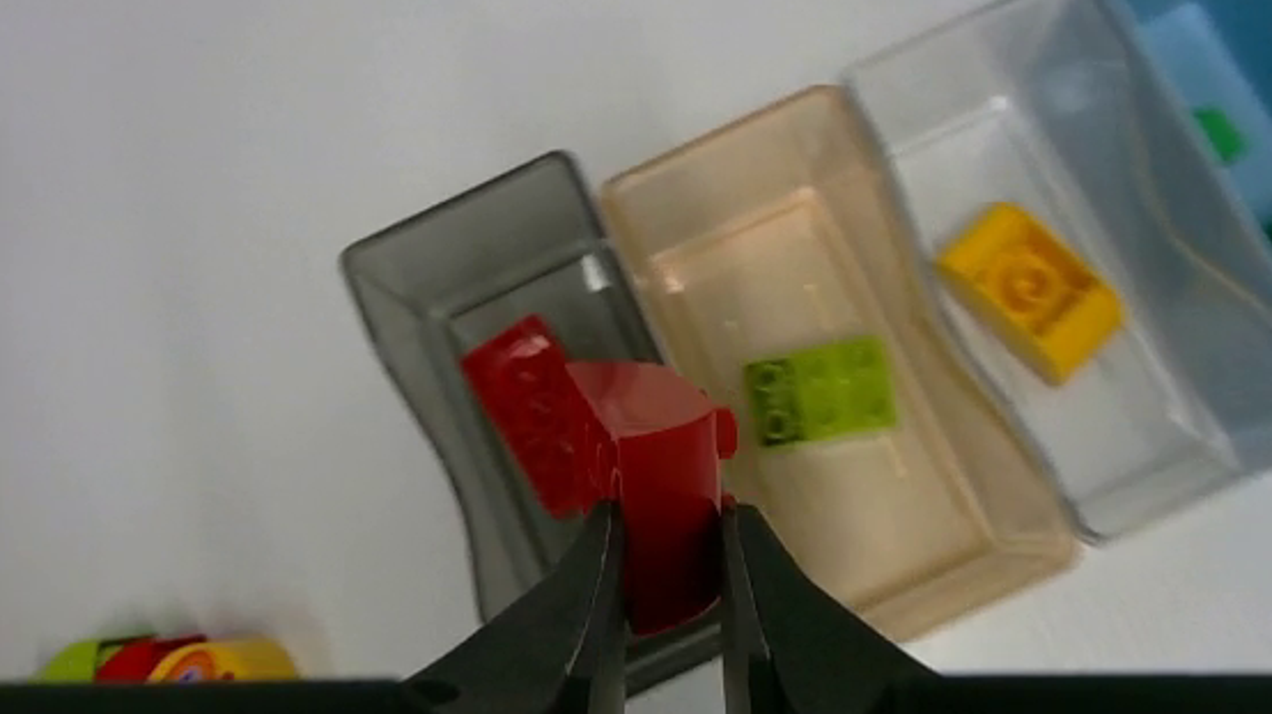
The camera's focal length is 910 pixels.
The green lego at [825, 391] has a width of 3.1 cm.
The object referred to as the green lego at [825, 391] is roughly 4.7 cm long.
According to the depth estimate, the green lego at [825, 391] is 30.3 cm from the camera.
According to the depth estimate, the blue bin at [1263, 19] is 30.6 cm from the camera.
